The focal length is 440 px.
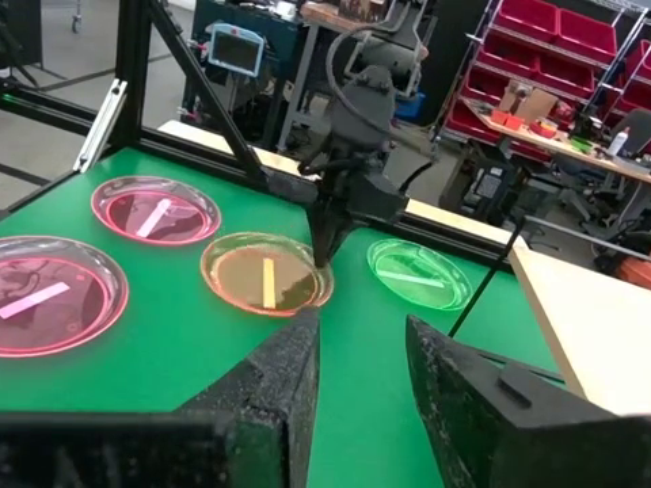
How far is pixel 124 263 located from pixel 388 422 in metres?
0.311

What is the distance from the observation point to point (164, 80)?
3.392 metres

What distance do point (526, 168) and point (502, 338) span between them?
250.7cm

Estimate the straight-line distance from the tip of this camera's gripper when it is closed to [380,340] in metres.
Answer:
0.391

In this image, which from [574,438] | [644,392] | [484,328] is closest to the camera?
[574,438]

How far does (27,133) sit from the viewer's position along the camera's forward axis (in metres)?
2.313

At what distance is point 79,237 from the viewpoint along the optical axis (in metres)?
0.469

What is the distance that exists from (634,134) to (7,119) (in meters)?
4.007

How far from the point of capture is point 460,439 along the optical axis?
0.074 metres

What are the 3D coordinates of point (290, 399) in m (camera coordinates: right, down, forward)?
(-0.005, 0.023, 0.064)

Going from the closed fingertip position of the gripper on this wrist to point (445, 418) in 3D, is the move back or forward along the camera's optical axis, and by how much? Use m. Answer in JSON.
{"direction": "back", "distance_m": 0.029}

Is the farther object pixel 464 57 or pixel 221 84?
pixel 464 57

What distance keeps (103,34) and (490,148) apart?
3804mm

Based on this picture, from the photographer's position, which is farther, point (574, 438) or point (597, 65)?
point (597, 65)

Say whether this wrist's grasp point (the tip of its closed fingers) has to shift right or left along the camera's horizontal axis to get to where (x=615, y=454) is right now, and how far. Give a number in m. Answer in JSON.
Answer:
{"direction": "right", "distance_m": 0.019}

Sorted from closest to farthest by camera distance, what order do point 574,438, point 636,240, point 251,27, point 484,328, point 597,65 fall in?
point 574,438
point 484,328
point 251,27
point 636,240
point 597,65

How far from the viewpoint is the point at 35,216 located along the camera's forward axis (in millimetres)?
476

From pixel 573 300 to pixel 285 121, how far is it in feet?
8.710

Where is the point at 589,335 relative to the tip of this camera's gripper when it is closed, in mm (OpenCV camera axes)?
(196, 52, 233)

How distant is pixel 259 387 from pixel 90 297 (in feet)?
1.299

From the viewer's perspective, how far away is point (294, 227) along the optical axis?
2.083ft

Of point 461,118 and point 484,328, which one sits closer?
point 484,328

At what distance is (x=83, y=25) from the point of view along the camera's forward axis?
4.395 m

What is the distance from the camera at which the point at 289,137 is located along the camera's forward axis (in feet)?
9.797

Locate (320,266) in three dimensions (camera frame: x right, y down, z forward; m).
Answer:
(-0.006, 0.028, 0.546)

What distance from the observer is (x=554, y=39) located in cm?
363.8

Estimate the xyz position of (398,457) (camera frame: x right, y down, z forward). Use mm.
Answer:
(61, 180, 369)
